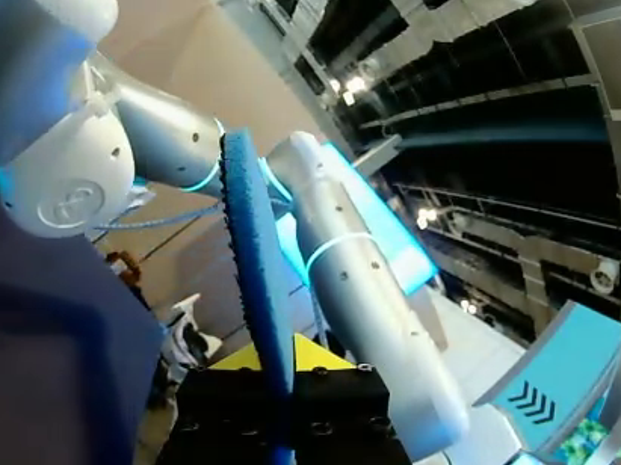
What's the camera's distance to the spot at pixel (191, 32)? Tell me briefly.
I'd say 2.00 m.
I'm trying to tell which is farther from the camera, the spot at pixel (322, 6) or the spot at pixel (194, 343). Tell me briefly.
The spot at pixel (322, 6) sits farther back.
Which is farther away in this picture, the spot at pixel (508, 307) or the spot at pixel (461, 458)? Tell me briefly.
I'd go with the spot at pixel (508, 307).
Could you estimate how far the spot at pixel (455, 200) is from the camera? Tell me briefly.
Its depth is about 7.50 m.
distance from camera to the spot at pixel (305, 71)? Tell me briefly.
I'd estimate 8.59 m.
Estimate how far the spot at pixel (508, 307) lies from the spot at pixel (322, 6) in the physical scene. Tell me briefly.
About 8.98 m, straight-line.
